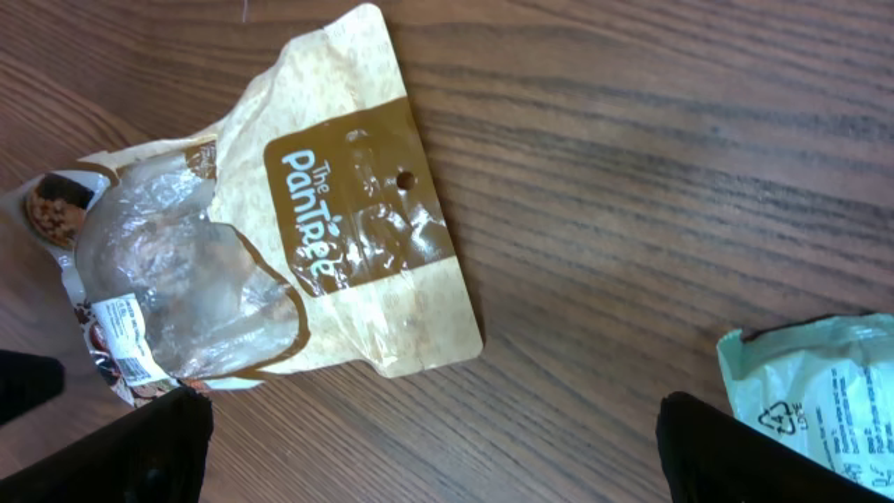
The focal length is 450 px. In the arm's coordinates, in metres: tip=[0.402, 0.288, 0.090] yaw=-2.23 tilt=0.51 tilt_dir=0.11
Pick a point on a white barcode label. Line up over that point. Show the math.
White barcode label: pixel (119, 315)
Spot straight below the gripper: (529, 322)
Offset right in the image: about -0.202 m
Offset up in the image: about -0.009 m
Image right, in the arm's axes = (cos(yaw), sin(yaw)) = (cos(-2.23), sin(-2.23)) = (-0.612, -0.790)
Image up, in the arm's axes = (-sin(yaw), cos(yaw)) = (0.790, -0.612)
Move = offset right * image right + offset up * image up = -0.202 * (-0.612, -0.790) + (-0.009) * (0.790, -0.612) = (0.117, 0.165) m
Goal = tip + move = (0.402, 0.288) + (0.117, 0.165) = (0.519, 0.453) m
Length of the move = sqrt(0.117^2 + 0.165^2) = 0.202 m
Already lined up (within 0.02 m)? 0.202 >= 0.02, so no
